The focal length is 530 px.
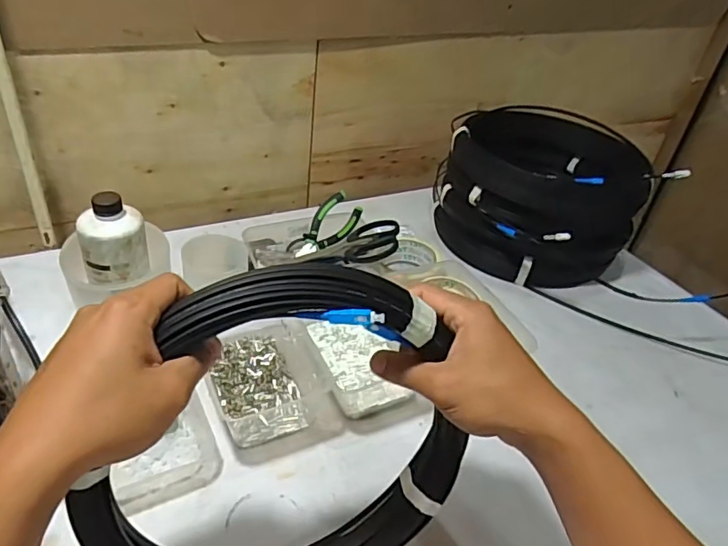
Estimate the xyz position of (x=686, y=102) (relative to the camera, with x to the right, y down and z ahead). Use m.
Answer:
(0.763, -0.406, 1.346)

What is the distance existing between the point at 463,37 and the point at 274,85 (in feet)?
1.207

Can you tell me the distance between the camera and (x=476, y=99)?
42.70 inches

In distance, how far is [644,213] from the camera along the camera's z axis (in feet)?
4.916

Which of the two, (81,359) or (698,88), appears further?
(698,88)

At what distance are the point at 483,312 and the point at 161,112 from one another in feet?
2.134

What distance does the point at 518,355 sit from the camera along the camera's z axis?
1.207ft

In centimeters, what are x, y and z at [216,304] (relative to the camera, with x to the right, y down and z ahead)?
(-8.6, 1.8, 30.5)

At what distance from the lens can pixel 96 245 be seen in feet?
1.827

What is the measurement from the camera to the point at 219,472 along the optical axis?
0.512 m

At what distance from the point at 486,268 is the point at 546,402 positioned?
47.3 cm

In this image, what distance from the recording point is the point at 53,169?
78.5 cm

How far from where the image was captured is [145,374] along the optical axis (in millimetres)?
270

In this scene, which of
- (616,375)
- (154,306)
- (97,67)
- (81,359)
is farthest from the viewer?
(97,67)

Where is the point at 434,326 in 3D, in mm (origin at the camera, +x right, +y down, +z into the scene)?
(46, 36, 361)

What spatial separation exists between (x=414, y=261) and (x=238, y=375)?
318 mm

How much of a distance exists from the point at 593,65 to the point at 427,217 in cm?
59.4

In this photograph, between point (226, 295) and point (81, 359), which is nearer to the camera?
point (81, 359)

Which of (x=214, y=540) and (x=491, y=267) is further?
(x=491, y=267)

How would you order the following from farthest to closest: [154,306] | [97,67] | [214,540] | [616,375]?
[97,67] > [616,375] > [214,540] > [154,306]

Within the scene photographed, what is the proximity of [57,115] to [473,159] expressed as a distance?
0.607 m

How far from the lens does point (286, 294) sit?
319mm

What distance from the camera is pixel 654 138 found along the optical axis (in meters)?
1.422
